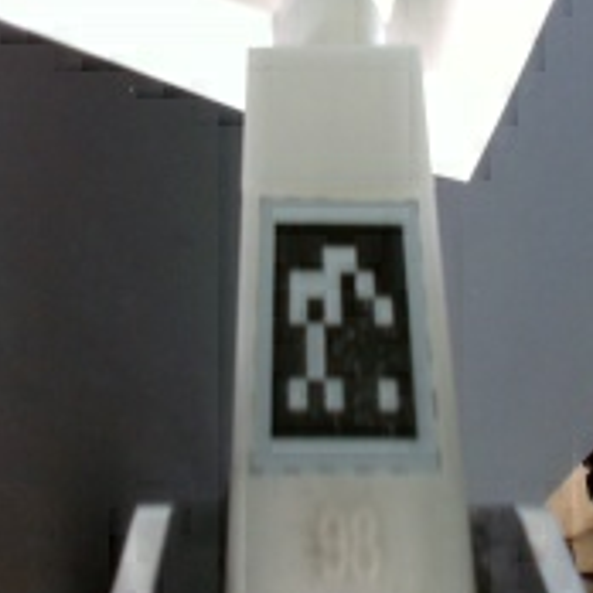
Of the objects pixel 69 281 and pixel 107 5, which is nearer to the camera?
pixel 107 5

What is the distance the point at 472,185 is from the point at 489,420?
4.42 inches

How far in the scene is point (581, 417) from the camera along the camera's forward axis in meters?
0.288

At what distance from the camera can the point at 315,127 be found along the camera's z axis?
8.1 centimetres

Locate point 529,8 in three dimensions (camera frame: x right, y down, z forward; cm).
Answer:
(5.9, -4.1, 13.5)

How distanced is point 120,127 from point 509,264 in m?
0.163

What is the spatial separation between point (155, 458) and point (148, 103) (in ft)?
0.561

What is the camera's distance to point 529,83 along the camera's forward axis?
0.605 ft

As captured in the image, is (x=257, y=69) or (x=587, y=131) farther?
(x=587, y=131)

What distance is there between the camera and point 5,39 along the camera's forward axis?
0.186 metres

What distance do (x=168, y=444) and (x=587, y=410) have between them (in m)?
0.234

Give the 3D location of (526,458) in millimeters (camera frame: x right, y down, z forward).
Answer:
(133, 53, 313)

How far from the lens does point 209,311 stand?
0.259m

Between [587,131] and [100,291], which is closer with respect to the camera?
[587,131]

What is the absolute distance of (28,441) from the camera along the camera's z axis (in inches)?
13.05

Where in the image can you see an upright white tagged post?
(345, 291)

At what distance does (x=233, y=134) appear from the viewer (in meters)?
0.203

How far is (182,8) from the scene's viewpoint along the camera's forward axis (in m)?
0.138
